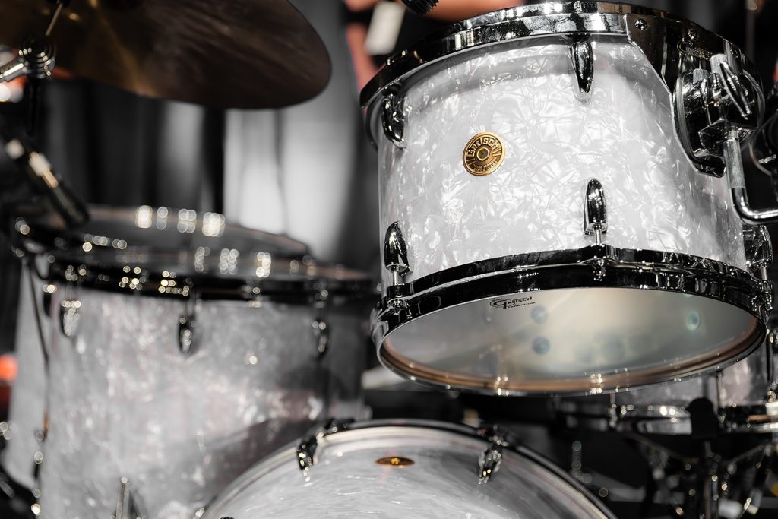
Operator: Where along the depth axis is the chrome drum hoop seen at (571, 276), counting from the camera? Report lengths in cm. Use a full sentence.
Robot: The chrome drum hoop seen at (571, 276) sits 78.6cm from the camera.
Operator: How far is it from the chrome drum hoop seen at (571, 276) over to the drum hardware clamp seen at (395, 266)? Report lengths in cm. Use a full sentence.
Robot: Going straight from the chrome drum hoop seen at (571, 276) to the drum hardware clamp seen at (395, 266) covers 15.0cm.
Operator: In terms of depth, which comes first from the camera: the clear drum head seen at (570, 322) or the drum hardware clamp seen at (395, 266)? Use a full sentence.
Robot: Looking at the clear drum head seen at (570, 322) and the drum hardware clamp seen at (395, 266), what sits nearer the lens is the drum hardware clamp.
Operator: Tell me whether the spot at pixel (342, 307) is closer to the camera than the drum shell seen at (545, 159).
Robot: No
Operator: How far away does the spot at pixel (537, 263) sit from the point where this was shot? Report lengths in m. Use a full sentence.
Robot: The spot at pixel (537, 263) sits 0.790m from the camera.
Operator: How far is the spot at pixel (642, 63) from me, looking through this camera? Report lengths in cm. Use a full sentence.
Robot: The z-distance from the camera to the spot at pixel (642, 63) is 82.1cm.
